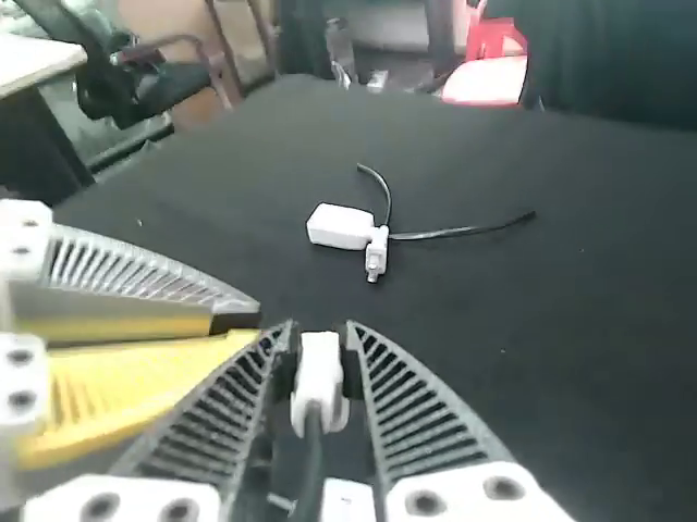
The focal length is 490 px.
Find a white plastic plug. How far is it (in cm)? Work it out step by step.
Location: (320, 372)
Edge pixels: (295, 384), (342, 384)
Apparent size = 342 - 295 = 47 px
Real size ~ 1.1 cm
Distance = focal length * real size / apparent size = 490 * 1.1 / 47 = 11.5 cm
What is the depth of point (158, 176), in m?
0.526
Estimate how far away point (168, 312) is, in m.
0.143
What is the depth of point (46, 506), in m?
0.069
